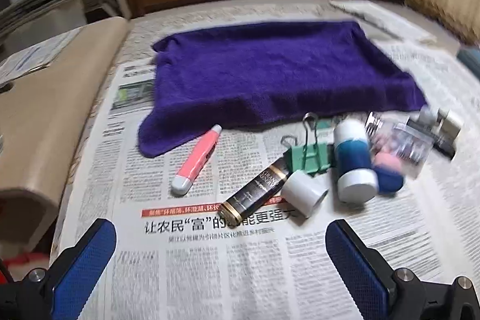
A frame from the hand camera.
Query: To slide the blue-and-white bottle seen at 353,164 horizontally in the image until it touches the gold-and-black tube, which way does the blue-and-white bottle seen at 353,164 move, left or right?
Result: left
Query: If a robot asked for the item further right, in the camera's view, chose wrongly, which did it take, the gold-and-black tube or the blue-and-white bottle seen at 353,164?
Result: the gold-and-black tube
